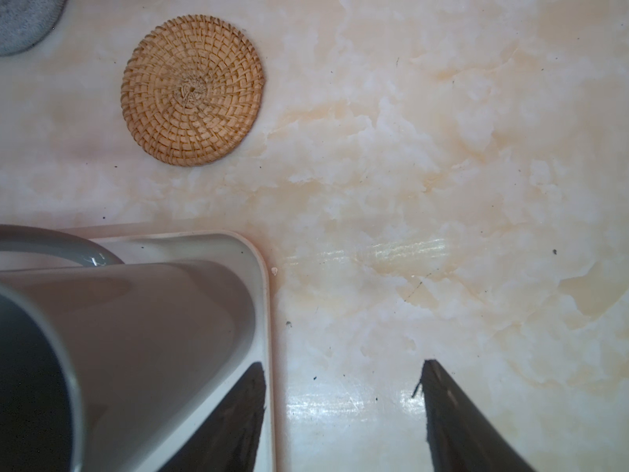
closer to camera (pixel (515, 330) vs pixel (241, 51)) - Pixel (515, 330)
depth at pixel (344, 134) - 18.6 centimeters
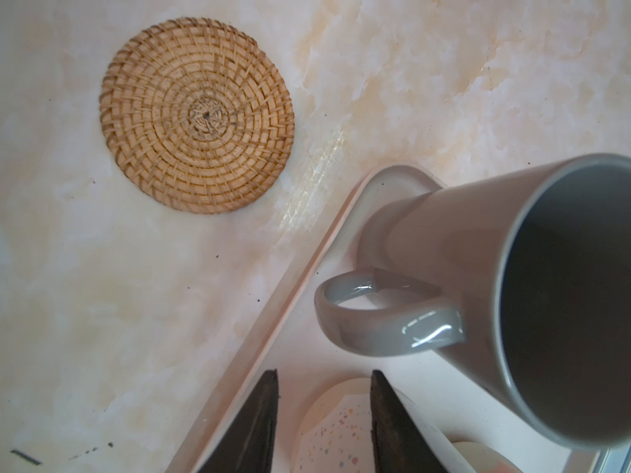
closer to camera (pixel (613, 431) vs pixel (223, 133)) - Pixel (613, 431)
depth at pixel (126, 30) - 15.5 centimeters
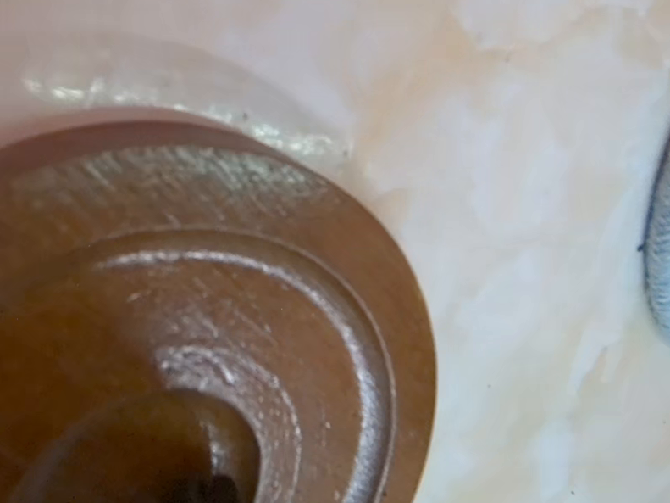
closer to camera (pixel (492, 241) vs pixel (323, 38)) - Pixel (323, 38)
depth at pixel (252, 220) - 7.9 centimeters
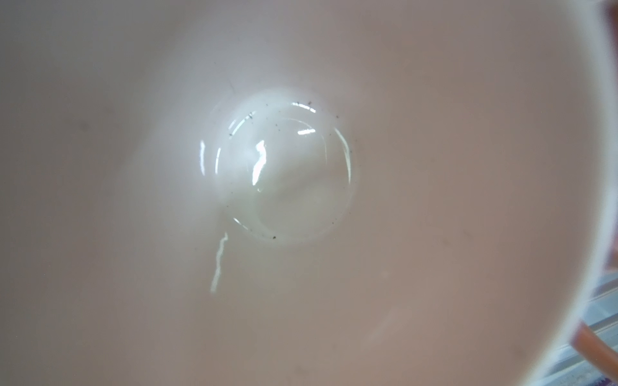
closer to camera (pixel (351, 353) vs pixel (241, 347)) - Pixel (351, 353)
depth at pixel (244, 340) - 9.2 centimeters
